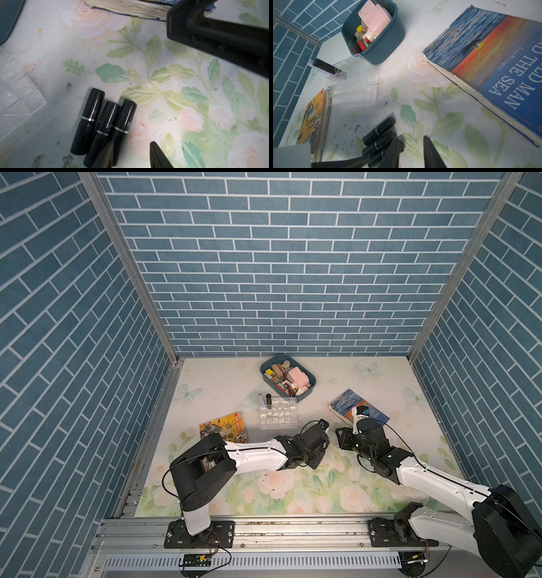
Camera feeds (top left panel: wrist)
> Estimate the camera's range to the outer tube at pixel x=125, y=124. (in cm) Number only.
12
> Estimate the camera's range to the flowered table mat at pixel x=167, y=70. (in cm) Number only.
16
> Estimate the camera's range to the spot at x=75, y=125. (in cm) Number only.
13
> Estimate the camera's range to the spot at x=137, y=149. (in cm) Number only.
13
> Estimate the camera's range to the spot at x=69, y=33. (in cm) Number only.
16
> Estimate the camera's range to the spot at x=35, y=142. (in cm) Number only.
12
